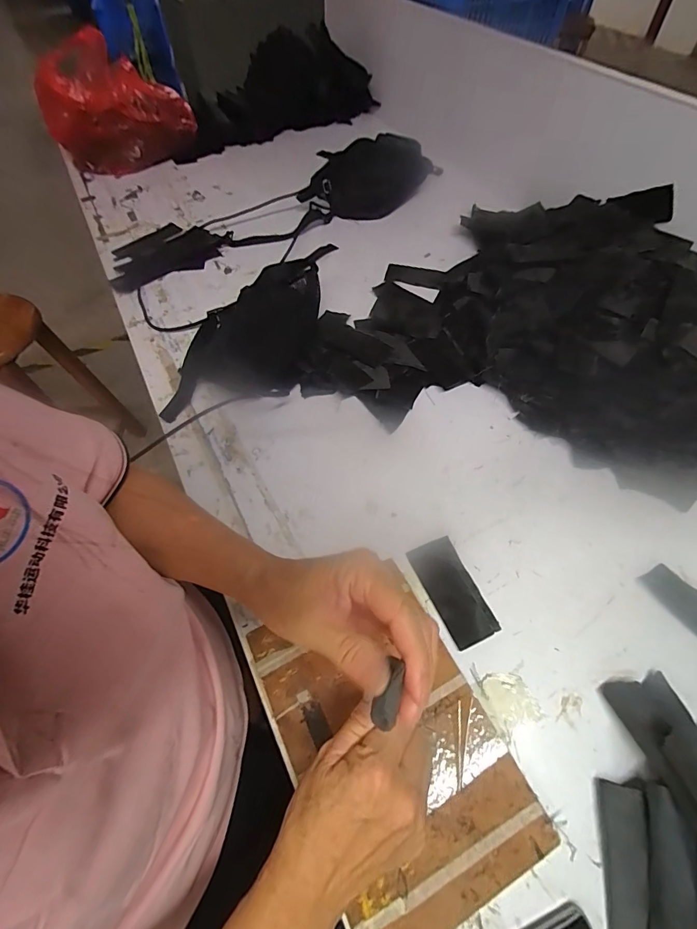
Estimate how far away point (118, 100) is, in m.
0.93
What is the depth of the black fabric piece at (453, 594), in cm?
44.7
